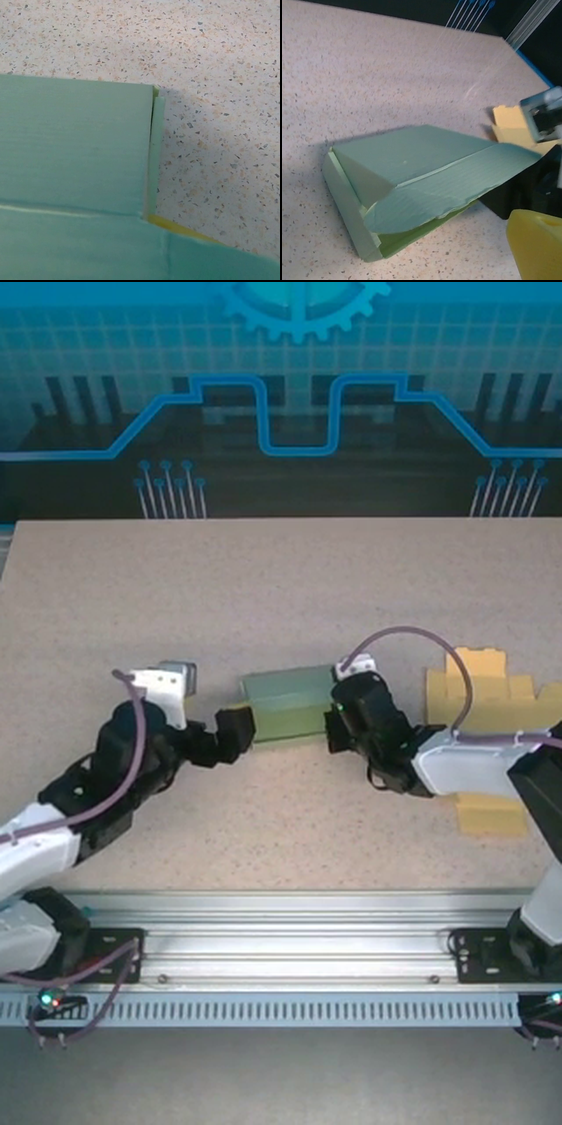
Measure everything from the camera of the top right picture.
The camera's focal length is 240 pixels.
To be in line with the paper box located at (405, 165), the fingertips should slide 0.5 inches to the right.
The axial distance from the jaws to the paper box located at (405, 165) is 3.8 inches.
